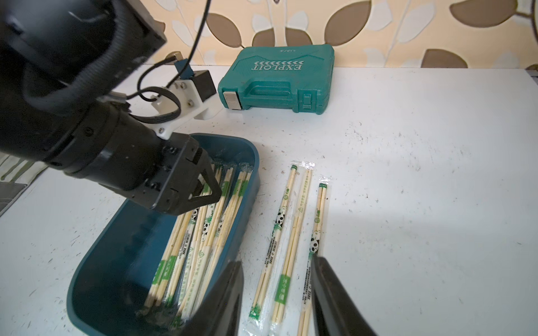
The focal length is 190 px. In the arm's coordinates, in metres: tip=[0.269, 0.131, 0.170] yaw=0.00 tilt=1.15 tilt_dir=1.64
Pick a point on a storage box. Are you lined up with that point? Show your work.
Storage box: pixel (95, 261)
Where the gripper would land if it went straight down: (293, 305)
Gap right in the image ≈ -0.233 m
Gap up in the image ≈ 0.035 m
Image right, in the arm's axes = (cos(yaw), sin(yaw)) = (cos(0.00), sin(0.00)) = (1.000, 0.000)
Image up, in the arm's axes = (-sin(yaw), cos(yaw)) = (0.000, 1.000)
Move = gap right × image right + gap up × image up = -0.233 × (1.000, 0.000) + 0.035 × (0.000, 1.000) = (-0.233, 0.035) m
New position = tip + move = (0.269, 0.131) + (-0.233, 0.035) = (0.036, 0.166) m
Distance to move = √((-0.233)² + 0.035²) = 0.236 m
Lined up (within 0.02 m)? 0.236 ≥ 0.02, so no
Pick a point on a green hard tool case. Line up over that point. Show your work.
Green hard tool case: pixel (276, 84)
Where the gripper would land if it went straight down: (293, 305)
Gap right in the image ≈ -0.012 m
Gap up in the image ≈ 0.365 m
Image right, in the arm's axes = (cos(yaw), sin(yaw)) = (cos(0.00), sin(0.00)) = (1.000, 0.000)
Image up, in the arm's axes = (-sin(yaw), cos(yaw)) = (0.000, 1.000)
Move = gap right × image right + gap up × image up = -0.012 × (1.000, 0.000) + 0.365 × (0.000, 1.000) = (-0.012, 0.365) m
New position = tip + move = (0.269, 0.131) + (-0.012, 0.365) = (0.257, 0.496) m
Distance to move = √((-0.012)² + 0.365²) = 0.365 m
Lined up already (within 0.02 m)? 0.365 ≥ 0.02, so no
